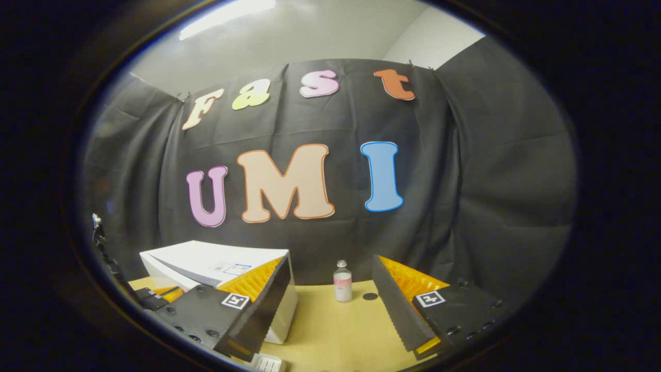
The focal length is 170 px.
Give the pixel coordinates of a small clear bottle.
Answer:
(342, 281)

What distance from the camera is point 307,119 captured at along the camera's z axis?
630mm

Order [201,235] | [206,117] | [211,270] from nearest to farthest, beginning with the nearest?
[211,270]
[201,235]
[206,117]

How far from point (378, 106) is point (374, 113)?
0.183 feet

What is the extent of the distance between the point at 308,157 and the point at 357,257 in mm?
474

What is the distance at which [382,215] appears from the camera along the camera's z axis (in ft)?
2.005

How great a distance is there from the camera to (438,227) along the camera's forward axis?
641 mm

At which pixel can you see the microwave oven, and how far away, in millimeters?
(217, 263), 292 millimeters

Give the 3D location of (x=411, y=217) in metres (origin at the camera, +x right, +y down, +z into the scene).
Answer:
(0.330, 0.130, 0.613)

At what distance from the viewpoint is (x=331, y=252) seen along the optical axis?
0.586 m

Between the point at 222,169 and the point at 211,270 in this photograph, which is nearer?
the point at 211,270

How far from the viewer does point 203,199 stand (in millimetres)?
595

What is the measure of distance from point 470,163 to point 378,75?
0.702m

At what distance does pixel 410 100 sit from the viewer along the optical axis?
641 millimetres

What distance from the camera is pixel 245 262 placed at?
1.088ft

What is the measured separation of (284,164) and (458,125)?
3.088 feet

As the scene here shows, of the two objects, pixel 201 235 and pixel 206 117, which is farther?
pixel 206 117

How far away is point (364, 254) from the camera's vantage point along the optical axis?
59.6 cm

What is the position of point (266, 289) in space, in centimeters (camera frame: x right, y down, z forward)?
(-4.4, 7.7, 8.7)
